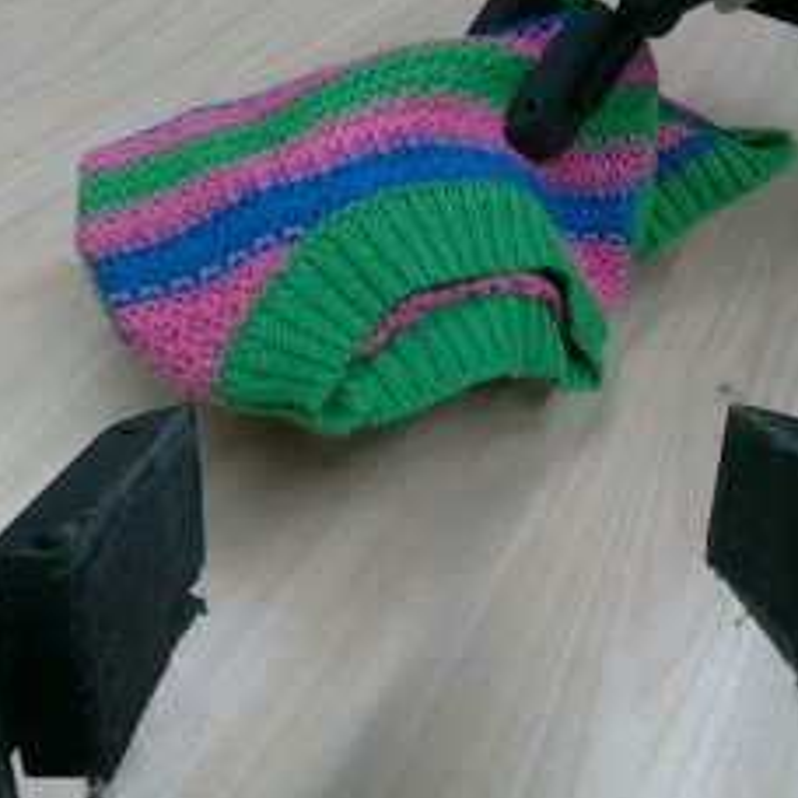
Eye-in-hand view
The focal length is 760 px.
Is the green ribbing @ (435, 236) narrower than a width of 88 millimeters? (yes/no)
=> Yes
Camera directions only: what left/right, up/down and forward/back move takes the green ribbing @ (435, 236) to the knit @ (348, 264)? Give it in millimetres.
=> Left: 19 millimeters / down: 7 millimeters / back: 4 millimeters
